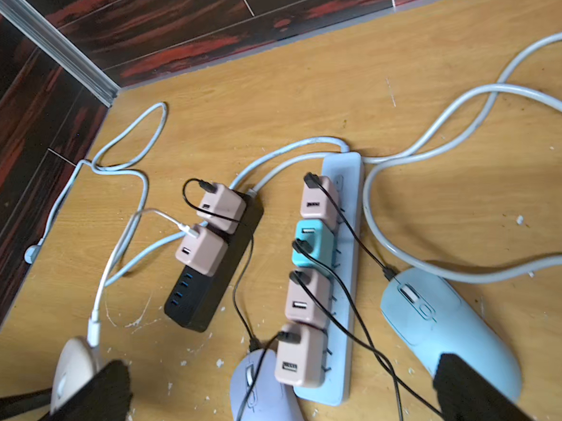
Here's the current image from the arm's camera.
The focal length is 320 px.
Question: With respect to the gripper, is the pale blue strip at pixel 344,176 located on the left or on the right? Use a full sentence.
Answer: The pale blue strip at pixel 344,176 lies to the gripper's right.

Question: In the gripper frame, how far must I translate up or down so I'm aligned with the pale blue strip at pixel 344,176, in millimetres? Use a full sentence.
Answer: The TCP, moving up or down in the end effector's frame to center on the pale blue strip at pixel 344,176, needs to go 55 mm down.

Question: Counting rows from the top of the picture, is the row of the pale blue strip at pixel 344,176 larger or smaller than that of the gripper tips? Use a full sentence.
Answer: The row number is smaller for the pale blue strip at pixel 344,176.

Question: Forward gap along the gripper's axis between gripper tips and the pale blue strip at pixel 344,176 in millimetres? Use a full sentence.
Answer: In the gripper's forward direction, the gap from the tips to the pale blue strip at pixel 344,176 measures 259 mm.

